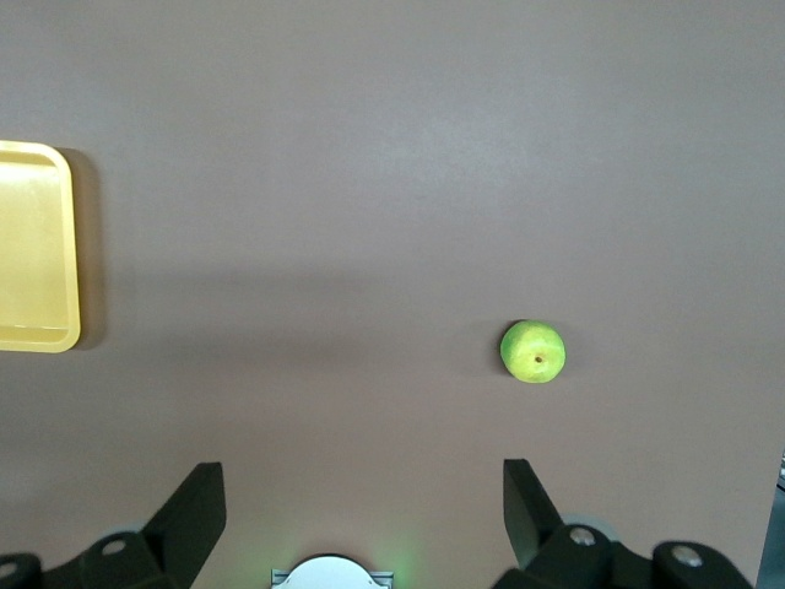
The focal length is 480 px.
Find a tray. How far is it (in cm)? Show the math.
Location: (54, 244)
Edges: (41, 144), (41, 351)
Apparent span = 351 − 144 = 207 px
Real span ≈ 26.4 cm
Depth = focal length × real span / apparent span = 480 × 26.4 / 207 = 61.2 cm
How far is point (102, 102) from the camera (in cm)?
58.8
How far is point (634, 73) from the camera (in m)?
0.60
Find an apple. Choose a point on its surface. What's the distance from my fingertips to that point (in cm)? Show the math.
Where the fingertips would meet: pixel (364, 469), depth ≈ 16.4 cm
Apple: pixel (531, 351), depth ≈ 60.6 cm
Forward = object depth − fingertip depth = 60.6 − 16.4 = 44.2 cm
Right of the fingertips ≈ 18.5 cm
Down from the fingertips ≈ 1.1 cm
Distance = √(forward² + right² + down²) = √(44.2² + 18.5² + 1.1²) = 47.9 cm
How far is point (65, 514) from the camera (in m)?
0.70
